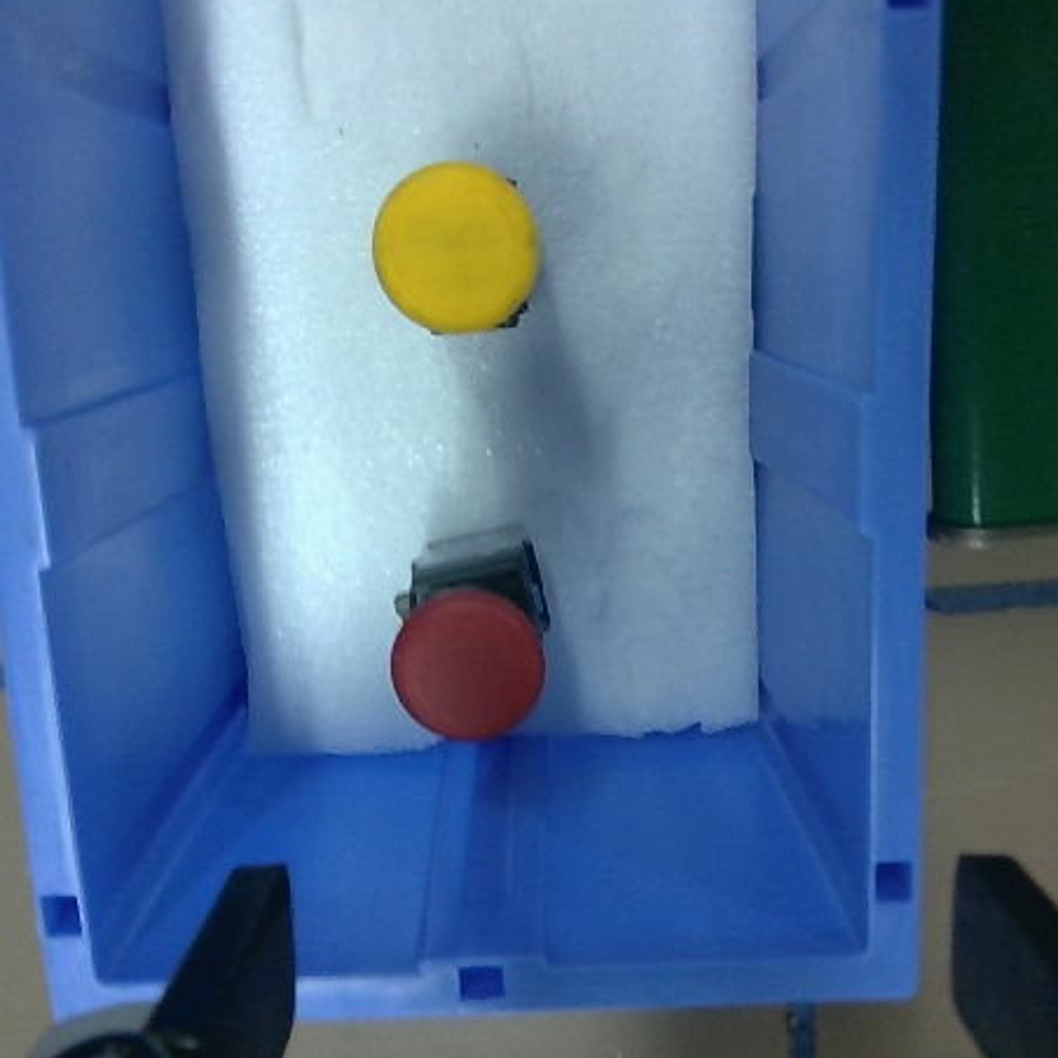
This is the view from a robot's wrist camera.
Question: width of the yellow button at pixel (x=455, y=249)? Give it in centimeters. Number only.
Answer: 3.7

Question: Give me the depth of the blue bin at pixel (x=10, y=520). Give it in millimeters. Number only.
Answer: 238

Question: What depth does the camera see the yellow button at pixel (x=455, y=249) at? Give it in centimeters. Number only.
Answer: 24.4

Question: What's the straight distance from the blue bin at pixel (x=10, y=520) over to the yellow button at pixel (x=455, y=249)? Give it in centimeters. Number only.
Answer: 11.4

